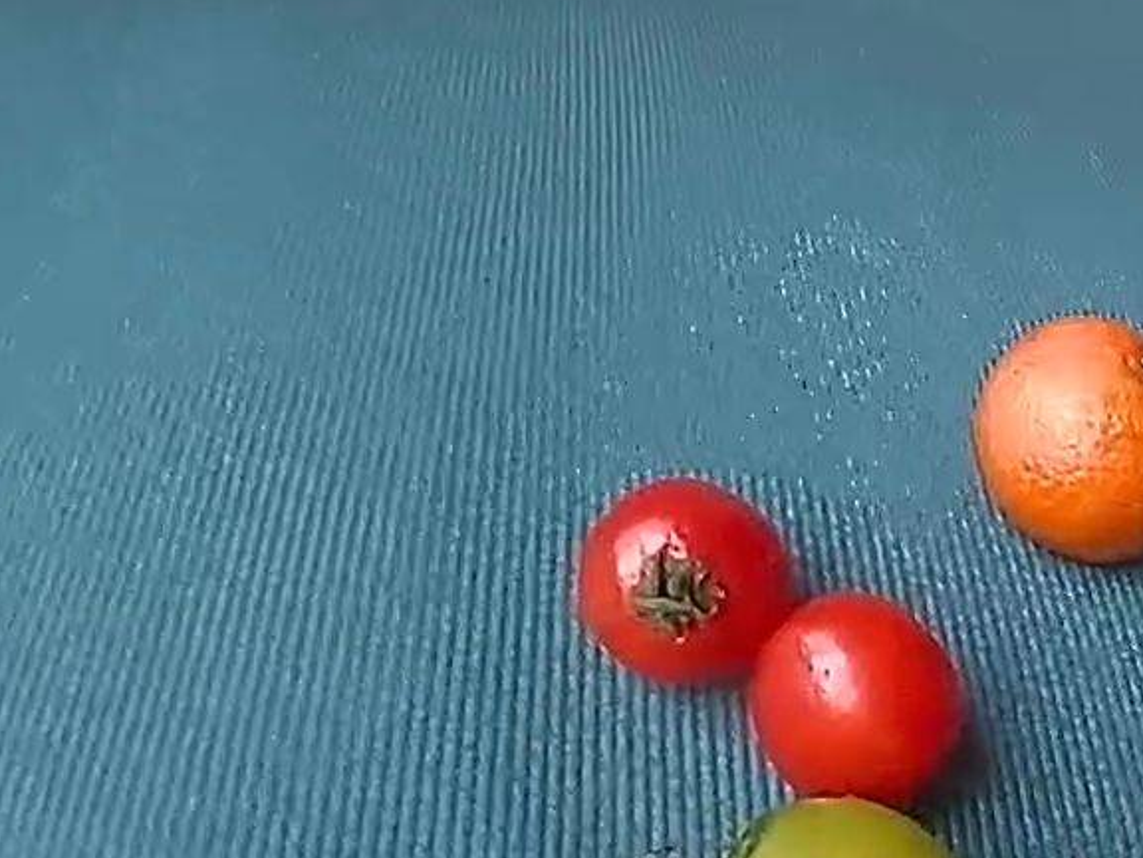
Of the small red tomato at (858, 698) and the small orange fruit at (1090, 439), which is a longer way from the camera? the small orange fruit
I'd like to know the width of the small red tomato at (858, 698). 2.7 centimetres
